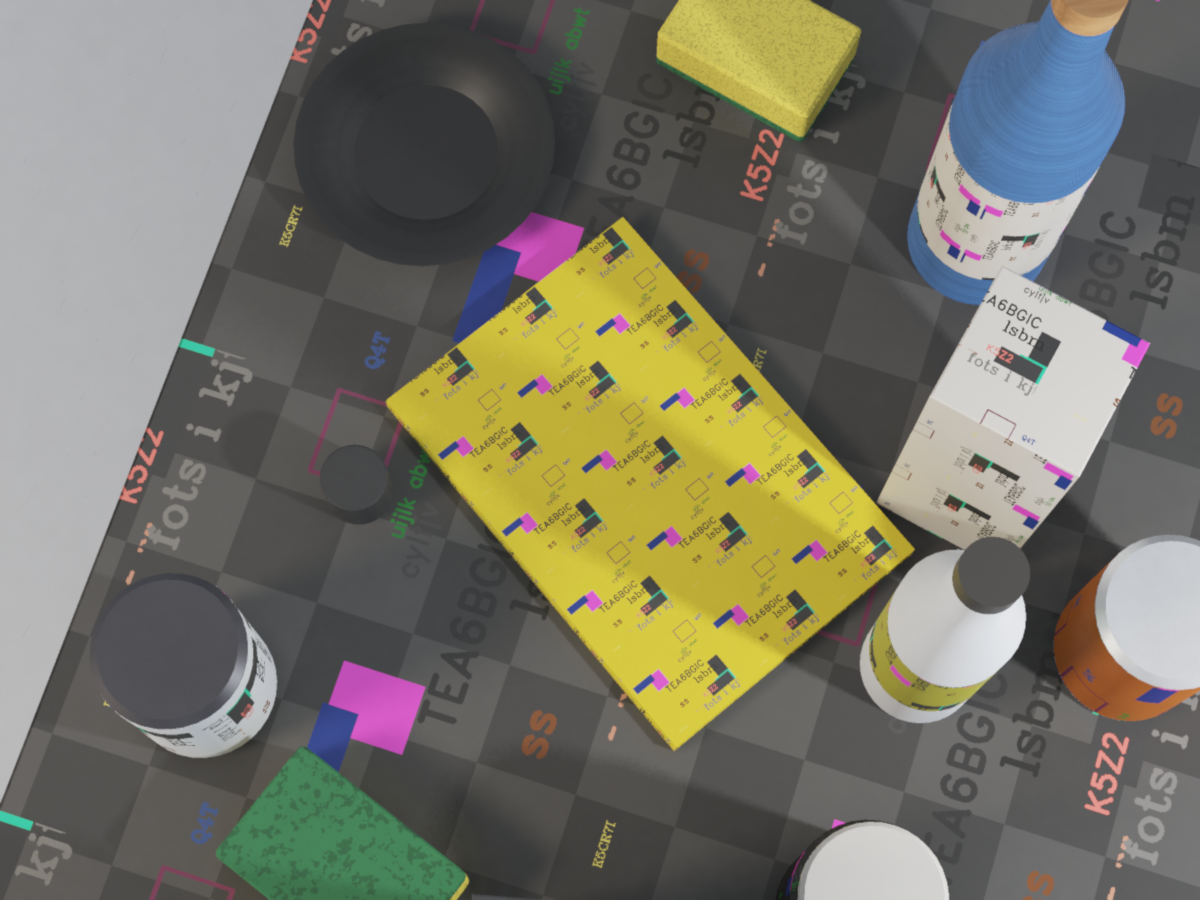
Between the book at column 649, row 481 and the box at column 1012, row 415, the distance is twenty-five centimetres.
In this image, the book at column 649, row 481 is behind the bottle at column 946, row 630 by roughly eighteen centimetres.
The distance from the camera to pixel column 1025, row 28 is one hundred three centimetres.
Measured from the camera, the box at column 1012, row 415 is one hundred one centimetres away.
